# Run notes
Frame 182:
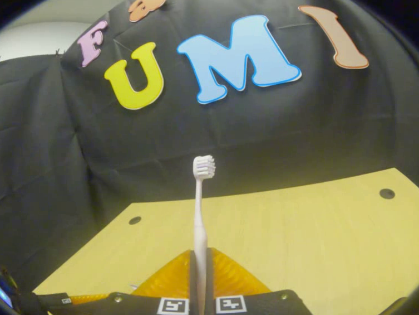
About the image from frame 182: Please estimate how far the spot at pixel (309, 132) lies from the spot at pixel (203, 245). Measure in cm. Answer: 51.3
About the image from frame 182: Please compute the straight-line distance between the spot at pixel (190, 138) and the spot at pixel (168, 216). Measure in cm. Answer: 33.3
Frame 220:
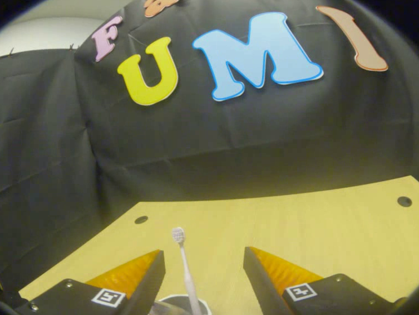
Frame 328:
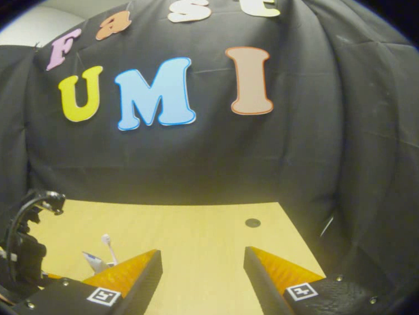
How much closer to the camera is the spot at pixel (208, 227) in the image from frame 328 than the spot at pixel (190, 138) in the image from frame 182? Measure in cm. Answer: 14.0
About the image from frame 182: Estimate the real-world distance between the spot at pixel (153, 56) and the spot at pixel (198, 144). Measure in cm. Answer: 46.9
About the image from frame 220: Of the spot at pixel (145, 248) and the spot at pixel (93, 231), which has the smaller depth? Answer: spot at pixel (145, 248)
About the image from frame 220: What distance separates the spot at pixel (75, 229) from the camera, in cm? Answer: 78.8
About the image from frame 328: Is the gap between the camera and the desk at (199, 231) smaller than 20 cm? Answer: No
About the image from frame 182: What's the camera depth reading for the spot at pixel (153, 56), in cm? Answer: 60.8
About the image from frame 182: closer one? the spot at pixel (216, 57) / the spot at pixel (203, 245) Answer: spot at pixel (203, 245)
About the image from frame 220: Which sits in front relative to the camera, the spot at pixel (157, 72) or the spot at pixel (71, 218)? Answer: spot at pixel (157, 72)
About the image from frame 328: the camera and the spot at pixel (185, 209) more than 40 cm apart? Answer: Yes
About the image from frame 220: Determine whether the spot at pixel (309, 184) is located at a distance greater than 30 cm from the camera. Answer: Yes
